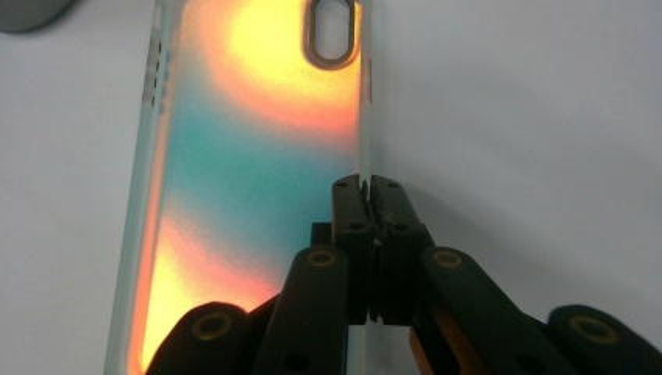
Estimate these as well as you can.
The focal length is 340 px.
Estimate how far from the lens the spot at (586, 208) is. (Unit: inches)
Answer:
4.8 in.
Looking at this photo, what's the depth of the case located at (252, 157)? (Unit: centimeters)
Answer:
10.0 cm.
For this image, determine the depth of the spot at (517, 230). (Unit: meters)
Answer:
0.120 m.
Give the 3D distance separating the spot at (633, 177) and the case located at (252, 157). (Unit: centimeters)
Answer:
13.8 cm.
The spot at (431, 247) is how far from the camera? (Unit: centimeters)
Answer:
7.5 cm.
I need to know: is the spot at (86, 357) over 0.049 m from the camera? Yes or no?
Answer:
Yes.
